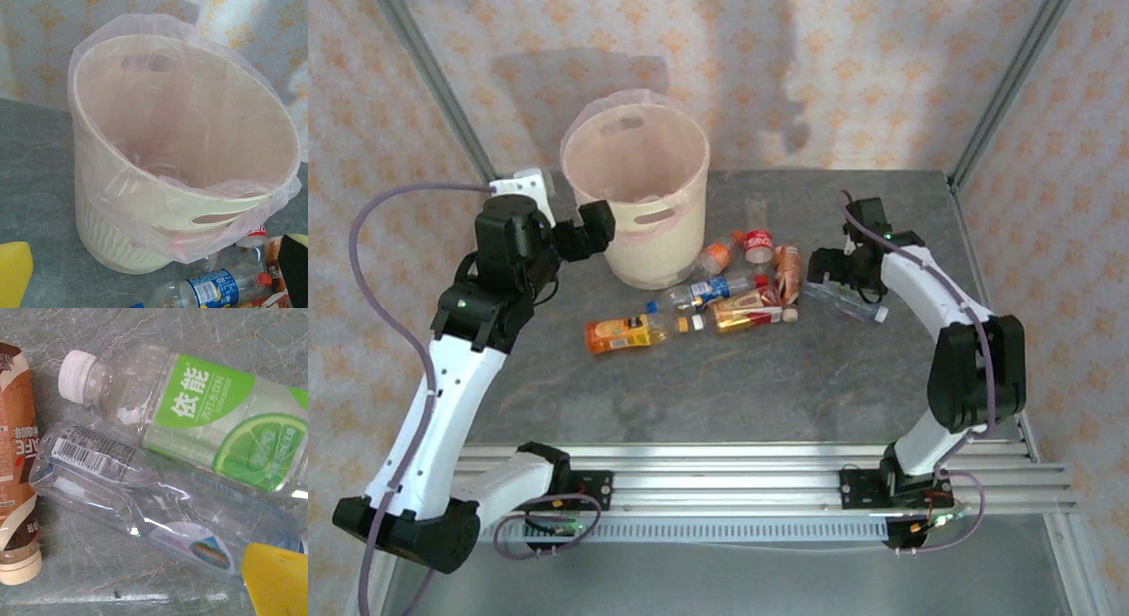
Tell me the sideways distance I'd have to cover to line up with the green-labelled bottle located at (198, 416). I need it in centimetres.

Right: 4.1 cm

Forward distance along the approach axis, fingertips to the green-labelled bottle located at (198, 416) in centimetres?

5.6 cm

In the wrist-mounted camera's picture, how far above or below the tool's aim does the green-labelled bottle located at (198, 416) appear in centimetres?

Up: 3.6 cm

